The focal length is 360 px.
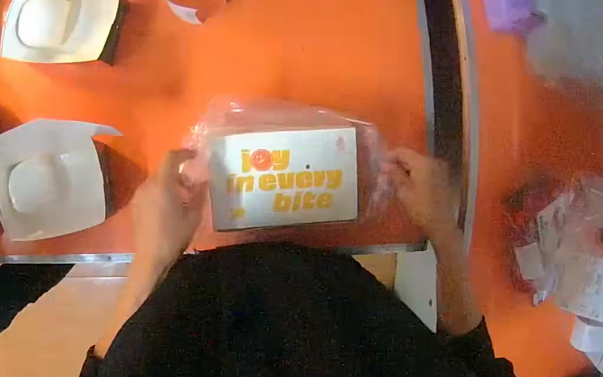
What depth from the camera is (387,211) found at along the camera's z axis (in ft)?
1.461

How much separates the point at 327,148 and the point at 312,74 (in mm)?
159

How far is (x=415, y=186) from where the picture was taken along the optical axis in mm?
378

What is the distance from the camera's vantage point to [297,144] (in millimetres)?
408

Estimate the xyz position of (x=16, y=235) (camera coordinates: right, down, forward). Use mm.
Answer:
(-429, 62, 425)

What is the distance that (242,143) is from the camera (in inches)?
15.64

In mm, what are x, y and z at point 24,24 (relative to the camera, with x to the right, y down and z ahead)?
(-401, -276, 400)

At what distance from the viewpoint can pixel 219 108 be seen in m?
0.433

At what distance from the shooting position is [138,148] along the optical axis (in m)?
0.491

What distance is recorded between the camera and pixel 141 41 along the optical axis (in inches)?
18.75

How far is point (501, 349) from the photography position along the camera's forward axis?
34.8cm

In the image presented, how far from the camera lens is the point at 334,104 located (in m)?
0.518

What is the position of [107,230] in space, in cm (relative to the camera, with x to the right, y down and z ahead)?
(-29.5, 6.0, 49.8)

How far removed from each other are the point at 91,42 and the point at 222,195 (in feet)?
1.094
